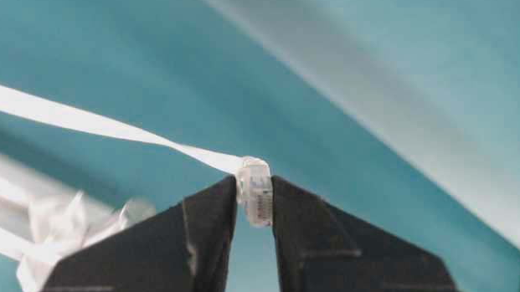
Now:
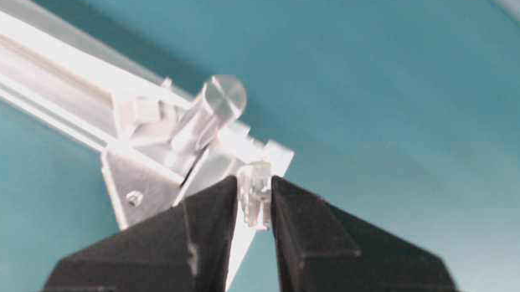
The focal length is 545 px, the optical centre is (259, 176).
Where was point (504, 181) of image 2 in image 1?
hidden
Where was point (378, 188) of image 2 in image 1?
[249, 258]
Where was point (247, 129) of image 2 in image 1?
hidden
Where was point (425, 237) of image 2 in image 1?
out of view
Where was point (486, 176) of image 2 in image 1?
hidden
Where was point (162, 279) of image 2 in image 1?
on the gripper
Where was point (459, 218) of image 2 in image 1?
hidden
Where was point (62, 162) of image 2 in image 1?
out of view
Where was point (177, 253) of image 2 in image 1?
on the gripper
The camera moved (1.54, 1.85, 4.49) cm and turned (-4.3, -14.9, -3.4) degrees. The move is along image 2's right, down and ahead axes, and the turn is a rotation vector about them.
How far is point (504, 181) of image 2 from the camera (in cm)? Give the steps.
Same point in image 1: hidden, so can't triangulate
Estimated depth ≈ 25.7 cm
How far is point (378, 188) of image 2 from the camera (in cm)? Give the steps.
Same point in image 1: (249, 258)
Lens distortion: small
Corrected for the turn = (249, 258) rotated by (4.3, 14.9, 3.4) degrees = (389, 222)
Parallax in y = 222 - 188 = 34 px
Pixels from centre = 222 - 176 = 46 px
Depth = (focal length × move down - pixels from centre × move ahead) / parallax = (545 × 1.85 - 46 × 4.49) / 34 = (1008.25 - 206.54) / 34 = 801.71 / 34 = 23.6 cm
